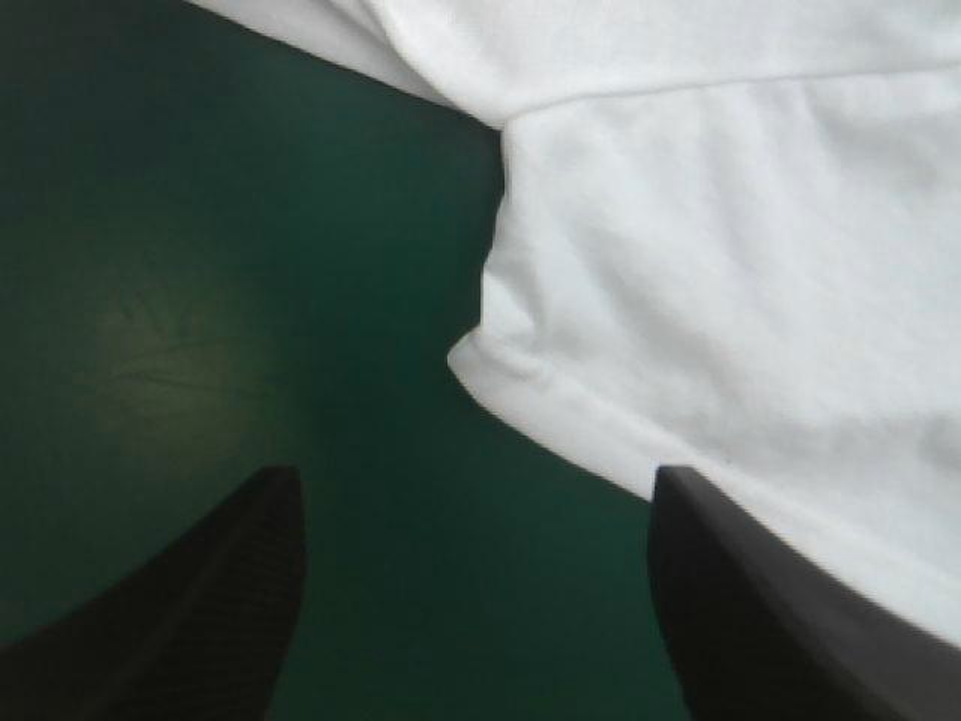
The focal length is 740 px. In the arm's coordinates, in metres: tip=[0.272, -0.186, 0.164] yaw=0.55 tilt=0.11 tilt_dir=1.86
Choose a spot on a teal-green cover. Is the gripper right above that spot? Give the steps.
Teal-green cover: pixel (225, 302)
Spot straight below the gripper: (469, 358)
Gap right in the image ≈ -0.064 m
Gap up in the image ≈ 0.017 m
Image right, in the arm's axes = (cos(yaw), sin(yaw)) = (cos(0.55), sin(0.55)) = (0.853, 0.523)
Image up, in the arm's axes = (-sin(yaw), cos(yaw)) = (-0.523, 0.853)
Move = gap right × image right + gap up × image up = -0.064 × (0.853, 0.523) + 0.017 × (-0.523, 0.853) = (-0.063, -0.019) m
New position = tip + move = (0.272, -0.186) + (-0.063, -0.019) = (0.209, -0.205) m
Length of the move = √((-0.063)² + (-0.019)²) = 0.066 m
Lined up (within 0.02 m)? 0.066 ≥ 0.02, so no
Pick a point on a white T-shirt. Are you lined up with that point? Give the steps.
White T-shirt: pixel (723, 272)
Spot straight below the gripper: (469, 358)
Gap right in the image ≈ 0.067 m
Gap up in the image ≈ 0.022 m
Image right, in the arm's axes = (cos(yaw), sin(yaw)) = (cos(0.55), sin(0.55)) = (0.853, 0.523)
Image up, in the arm's axes = (-sin(yaw), cos(yaw)) = (-0.523, 0.853)
Move = gap right × image right + gap up × image up = 0.067 × (0.853, 0.523) + 0.022 × (-0.523, 0.853) = (0.046, 0.054) m
New position = tip + move = (0.272, -0.186) + (0.046, 0.054) = (0.318, -0.132) m
Length of the move = √(0.046² + 0.054²) = 0.071 m
Lined up (within 0.02 m)? 0.071 ≥ 0.02, so no
